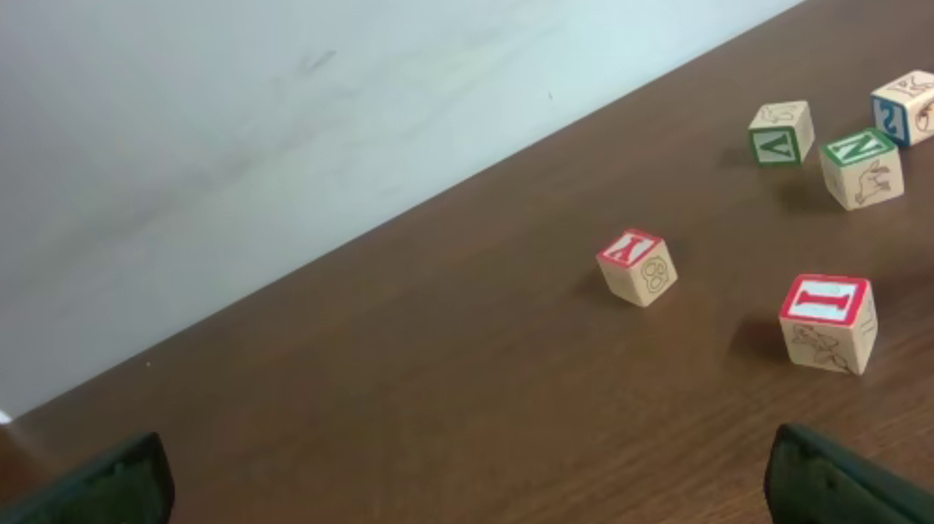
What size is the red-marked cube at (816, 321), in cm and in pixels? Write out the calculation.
True size ≈ 4.2 cm
Opposite edges: (780, 318), (877, 328)
Apparent size = √((877 - 780)² + (328 - 318)²) = 98 px
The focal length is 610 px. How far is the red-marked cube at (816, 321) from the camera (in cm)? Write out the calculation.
Distance = focal length · true size / apparent size = 610 · 4.2 / 98 = 26.1 cm
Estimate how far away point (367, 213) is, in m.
0.649
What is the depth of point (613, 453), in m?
0.293
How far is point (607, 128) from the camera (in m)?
0.584
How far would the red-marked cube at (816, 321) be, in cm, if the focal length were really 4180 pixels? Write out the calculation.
Distance = focal length · true size / apparent size = 4180 · 4.2 / 98 = 179.1 cm
